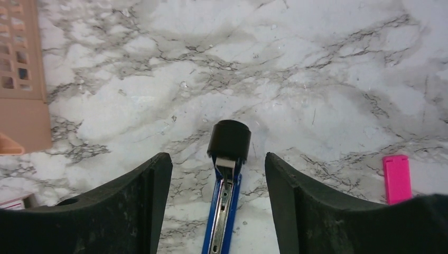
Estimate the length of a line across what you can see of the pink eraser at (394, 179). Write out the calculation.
Physical span ≈ 2.8 cm
Edges: (385, 180), (410, 178)
Span in the image = √((410 - 385)² + (180 - 178)²) = 25 px
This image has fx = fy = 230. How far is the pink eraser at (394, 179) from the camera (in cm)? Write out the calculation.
Distance from the camera = focal length · physical span / span in the image = 230 · 2.8 / 25 = 25.8 cm
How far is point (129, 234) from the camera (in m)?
0.084
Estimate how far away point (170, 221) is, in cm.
31.5
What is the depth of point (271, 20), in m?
0.277
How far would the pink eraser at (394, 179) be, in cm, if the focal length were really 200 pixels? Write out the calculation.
Distance from the camera = focal length · physical span / span in the image = 200 · 2.8 / 25 = 22.4 cm
